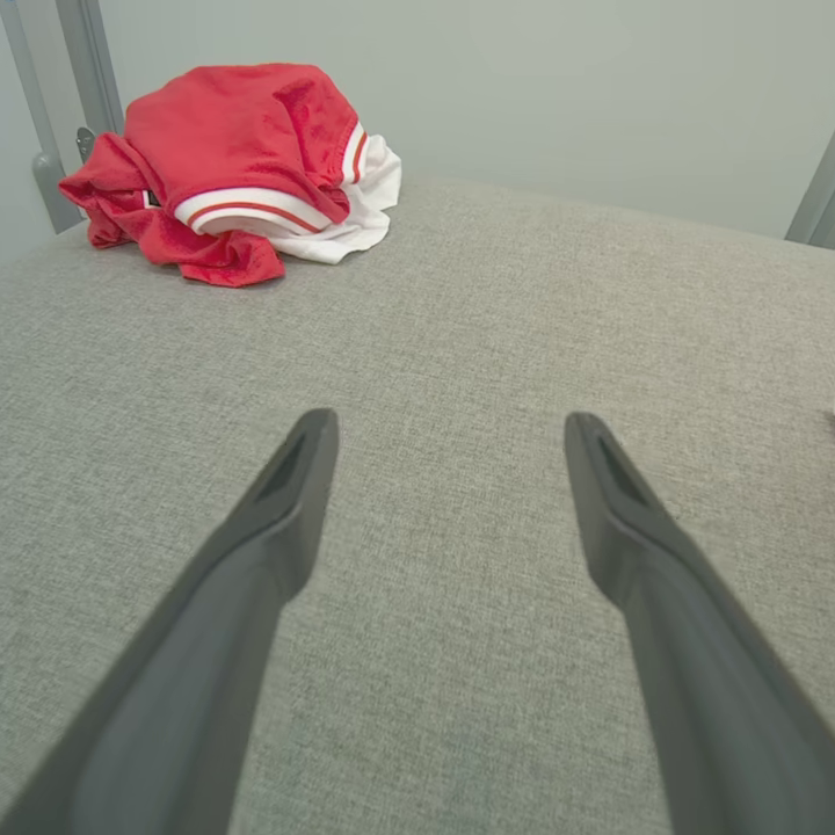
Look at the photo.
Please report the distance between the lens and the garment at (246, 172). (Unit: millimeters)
299 mm.

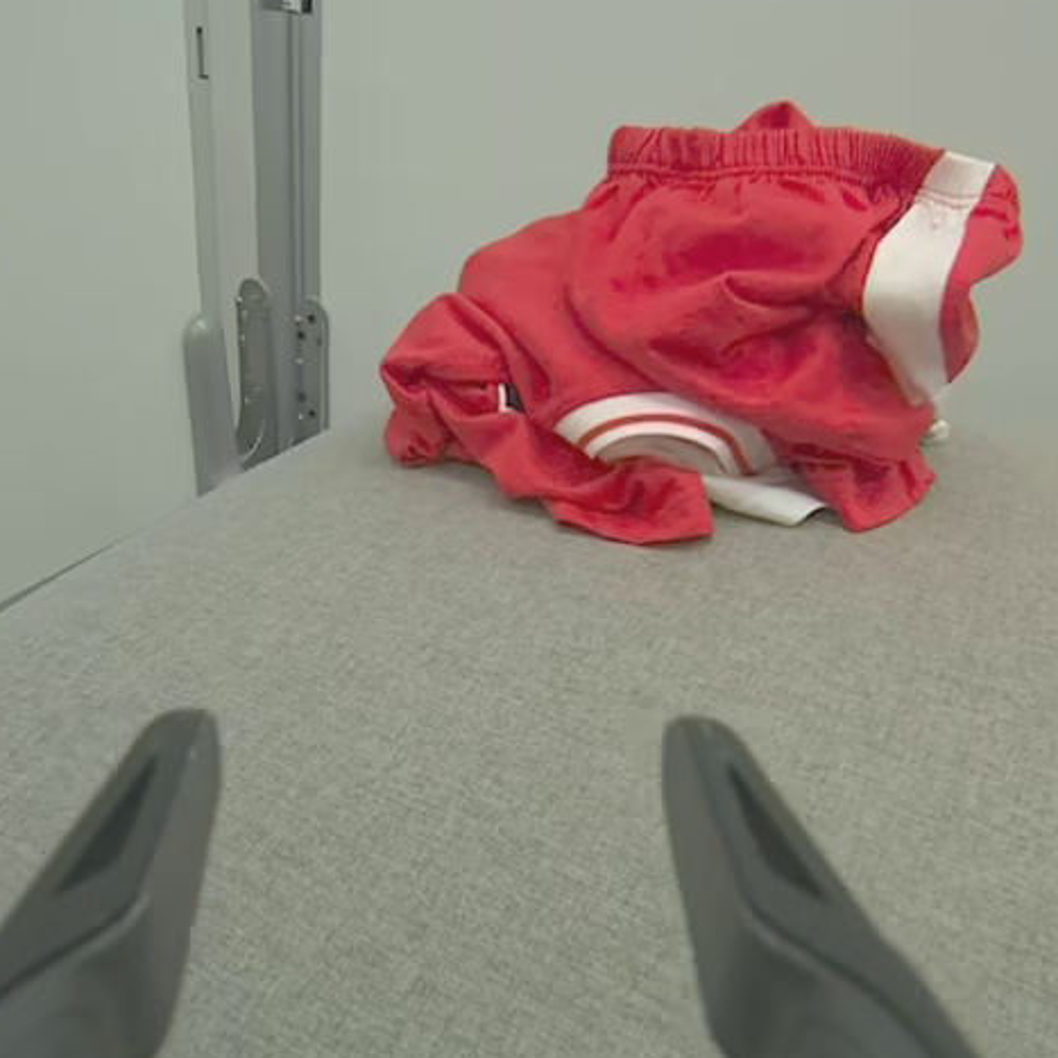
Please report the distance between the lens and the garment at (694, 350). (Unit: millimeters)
358 mm.

